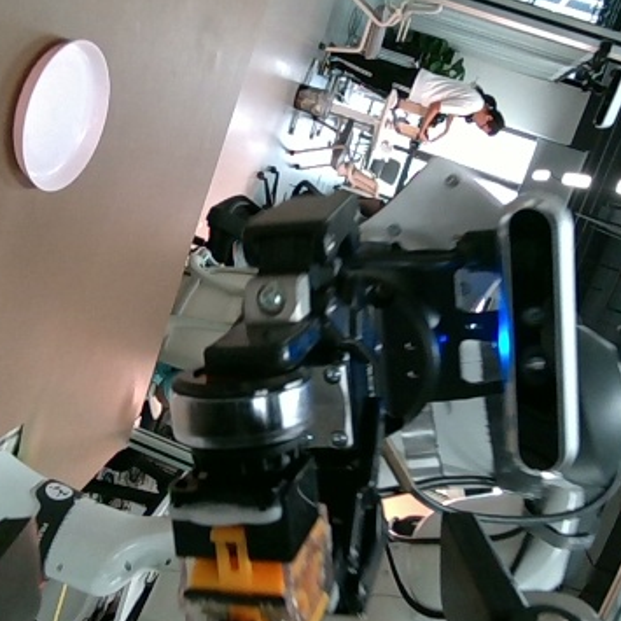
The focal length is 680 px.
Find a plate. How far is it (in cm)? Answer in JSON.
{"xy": [65, 91], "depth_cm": 82.8}
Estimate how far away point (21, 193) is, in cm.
83.2
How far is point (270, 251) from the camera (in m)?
0.229
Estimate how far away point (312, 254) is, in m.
0.224
